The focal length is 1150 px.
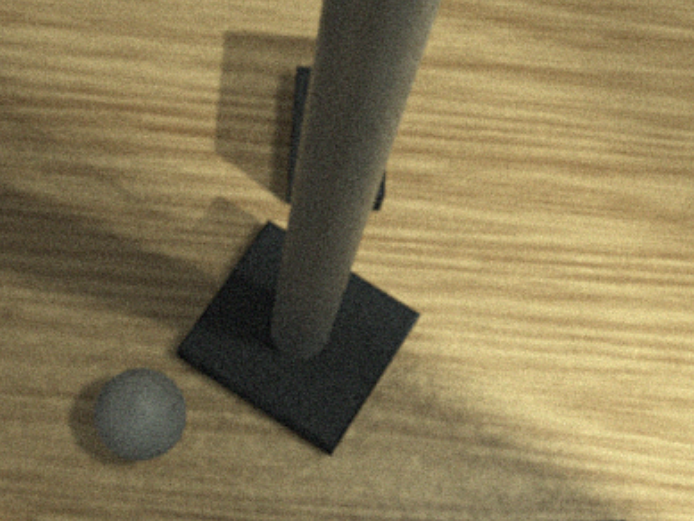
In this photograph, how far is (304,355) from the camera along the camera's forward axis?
503mm

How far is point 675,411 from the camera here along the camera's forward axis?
1.750 feet

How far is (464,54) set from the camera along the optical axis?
23.04 inches

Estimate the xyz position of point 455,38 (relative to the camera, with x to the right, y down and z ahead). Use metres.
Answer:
(0.055, -0.112, 0.588)

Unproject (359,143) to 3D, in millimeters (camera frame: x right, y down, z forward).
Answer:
(3, -30, 301)

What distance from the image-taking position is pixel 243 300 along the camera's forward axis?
0.513 meters

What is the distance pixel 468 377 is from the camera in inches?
20.80

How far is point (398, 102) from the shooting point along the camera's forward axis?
0.287 metres

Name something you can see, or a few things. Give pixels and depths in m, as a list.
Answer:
- ball (140, 414): 0.467 m

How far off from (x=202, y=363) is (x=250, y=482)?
0.186 ft

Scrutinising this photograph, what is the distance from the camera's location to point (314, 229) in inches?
14.27

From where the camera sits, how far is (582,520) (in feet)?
1.679
